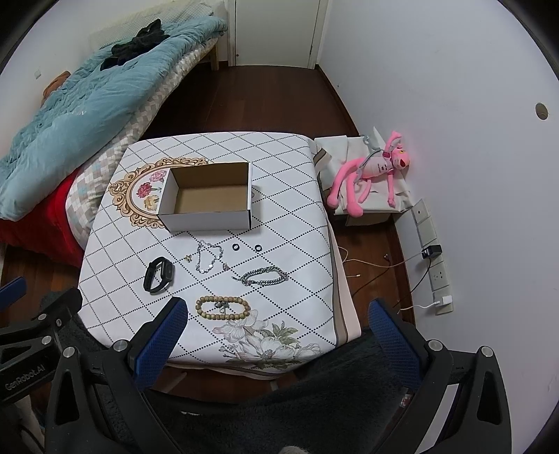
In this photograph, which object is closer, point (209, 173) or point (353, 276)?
point (209, 173)

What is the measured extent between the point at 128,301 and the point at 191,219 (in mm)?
216

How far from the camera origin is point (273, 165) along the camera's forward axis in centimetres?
51.9

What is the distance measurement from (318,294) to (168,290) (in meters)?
0.28

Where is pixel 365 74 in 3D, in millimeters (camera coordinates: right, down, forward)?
(524, -964, 925)

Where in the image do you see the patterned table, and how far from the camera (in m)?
(115, 244), 0.393 m

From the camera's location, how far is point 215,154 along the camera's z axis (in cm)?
52.4

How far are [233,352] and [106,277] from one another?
0.32 m

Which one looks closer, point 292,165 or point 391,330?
point 391,330

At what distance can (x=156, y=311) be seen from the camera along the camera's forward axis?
1.139 feet

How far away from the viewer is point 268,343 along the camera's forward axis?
0.34 metres

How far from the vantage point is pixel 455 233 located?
530 millimetres

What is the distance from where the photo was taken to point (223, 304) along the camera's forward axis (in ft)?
1.20

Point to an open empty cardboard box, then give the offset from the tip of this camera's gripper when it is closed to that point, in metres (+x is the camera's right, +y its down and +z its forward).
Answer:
(210, 199), offset (-0.150, -0.121, 0.329)

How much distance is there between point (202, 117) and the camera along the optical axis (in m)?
1.27

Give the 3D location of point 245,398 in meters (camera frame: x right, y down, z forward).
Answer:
(-0.118, 0.599, 0.634)

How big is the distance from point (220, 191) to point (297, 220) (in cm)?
18.5

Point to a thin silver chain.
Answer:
(209, 257)

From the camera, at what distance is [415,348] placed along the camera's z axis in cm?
6.4

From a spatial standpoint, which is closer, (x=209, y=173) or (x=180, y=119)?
(x=209, y=173)

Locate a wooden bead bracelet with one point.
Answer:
[223,307]

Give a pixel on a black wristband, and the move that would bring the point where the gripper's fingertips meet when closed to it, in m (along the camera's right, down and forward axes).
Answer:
[159, 275], offset (-0.234, 0.038, 0.248)

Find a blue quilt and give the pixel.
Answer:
(80, 101)
